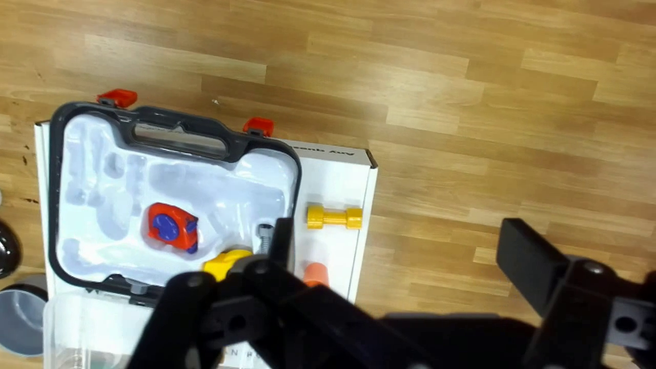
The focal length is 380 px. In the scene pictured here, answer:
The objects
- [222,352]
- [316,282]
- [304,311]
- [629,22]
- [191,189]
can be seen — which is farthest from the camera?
[629,22]

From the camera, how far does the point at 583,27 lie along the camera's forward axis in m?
0.523

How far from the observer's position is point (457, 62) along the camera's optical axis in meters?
0.537

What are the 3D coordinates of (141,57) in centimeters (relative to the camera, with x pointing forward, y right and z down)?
(54.3, -26.9, -18.7)

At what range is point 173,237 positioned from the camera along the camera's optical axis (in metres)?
0.447

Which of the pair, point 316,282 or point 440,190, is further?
point 440,190

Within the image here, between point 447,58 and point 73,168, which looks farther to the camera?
point 447,58

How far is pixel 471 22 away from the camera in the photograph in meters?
0.523

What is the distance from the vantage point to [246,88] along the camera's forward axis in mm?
551

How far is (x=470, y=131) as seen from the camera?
0.562 meters

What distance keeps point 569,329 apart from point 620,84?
61.4 centimetres

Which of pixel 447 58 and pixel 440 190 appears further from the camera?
pixel 440 190

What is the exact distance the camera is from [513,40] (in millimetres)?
528

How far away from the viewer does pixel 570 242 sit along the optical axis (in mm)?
611

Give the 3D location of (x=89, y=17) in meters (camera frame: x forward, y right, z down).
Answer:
(0.529, -0.336, -0.238)

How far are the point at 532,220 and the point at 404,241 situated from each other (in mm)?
206

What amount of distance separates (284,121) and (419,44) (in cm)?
22.3

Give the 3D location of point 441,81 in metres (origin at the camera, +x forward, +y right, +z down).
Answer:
(0.544, 0.164, -0.153)

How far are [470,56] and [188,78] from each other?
1.335ft

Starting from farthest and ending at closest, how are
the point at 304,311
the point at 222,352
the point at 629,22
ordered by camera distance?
the point at 629,22
the point at 222,352
the point at 304,311

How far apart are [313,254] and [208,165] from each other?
0.592 ft

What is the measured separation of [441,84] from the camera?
0.545 metres

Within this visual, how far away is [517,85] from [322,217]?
34.6 centimetres
